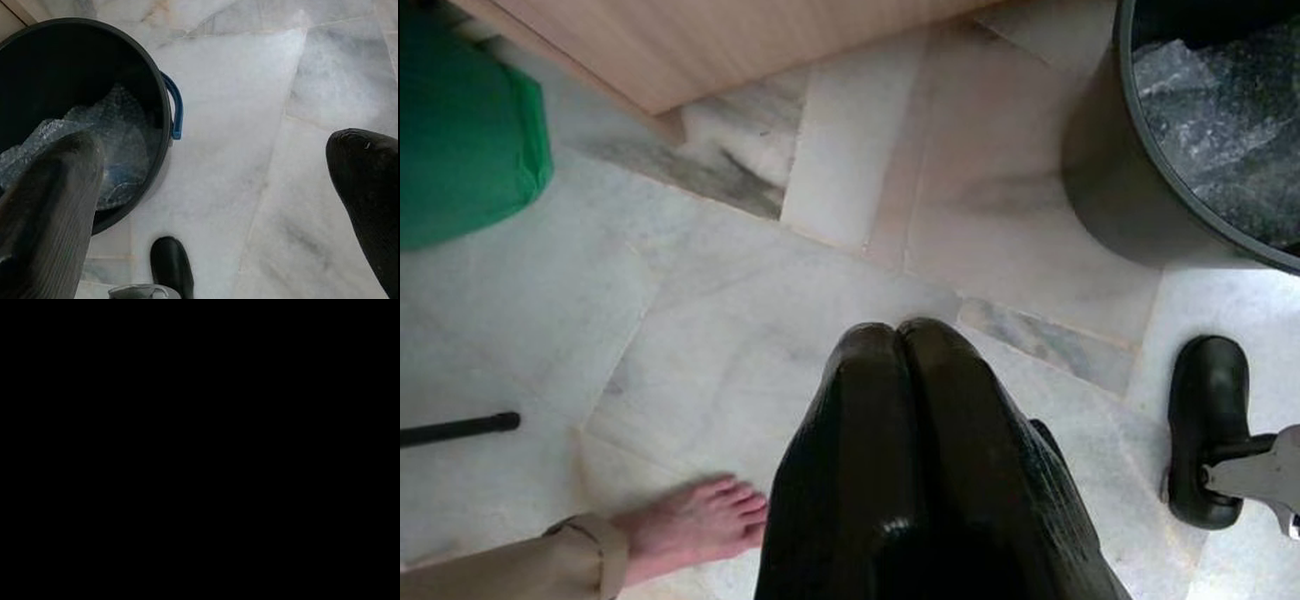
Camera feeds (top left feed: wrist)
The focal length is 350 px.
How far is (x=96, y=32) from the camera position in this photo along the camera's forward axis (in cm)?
46.4

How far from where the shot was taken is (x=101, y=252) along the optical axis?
0.683 metres

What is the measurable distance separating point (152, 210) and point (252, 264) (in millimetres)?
211

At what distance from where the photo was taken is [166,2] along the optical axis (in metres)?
0.757

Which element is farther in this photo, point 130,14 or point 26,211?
point 130,14

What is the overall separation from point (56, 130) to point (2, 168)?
4.35 inches

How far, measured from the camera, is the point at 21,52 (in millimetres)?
471

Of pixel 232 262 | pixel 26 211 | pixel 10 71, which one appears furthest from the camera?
pixel 232 262

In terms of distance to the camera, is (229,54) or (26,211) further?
(229,54)

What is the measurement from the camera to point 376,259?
87 millimetres

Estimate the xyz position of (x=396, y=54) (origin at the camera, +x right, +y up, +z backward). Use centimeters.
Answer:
(39.1, 19.1, -72.4)

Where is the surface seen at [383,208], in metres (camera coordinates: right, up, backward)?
(0.040, -0.013, -0.080)

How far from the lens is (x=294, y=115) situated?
710mm

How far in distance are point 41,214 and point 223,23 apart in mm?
742

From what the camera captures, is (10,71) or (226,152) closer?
(10,71)

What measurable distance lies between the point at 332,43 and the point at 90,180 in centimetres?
74.4

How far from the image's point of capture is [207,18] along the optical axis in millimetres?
746

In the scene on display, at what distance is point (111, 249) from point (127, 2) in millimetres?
534

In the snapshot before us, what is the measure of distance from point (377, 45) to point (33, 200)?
0.801m

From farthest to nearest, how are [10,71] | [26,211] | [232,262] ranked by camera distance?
[232,262] → [10,71] → [26,211]

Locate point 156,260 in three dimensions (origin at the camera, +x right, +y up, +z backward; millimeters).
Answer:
(-80, -204, -653)

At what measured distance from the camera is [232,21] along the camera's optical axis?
29.23 inches

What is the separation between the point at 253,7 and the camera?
0.745m
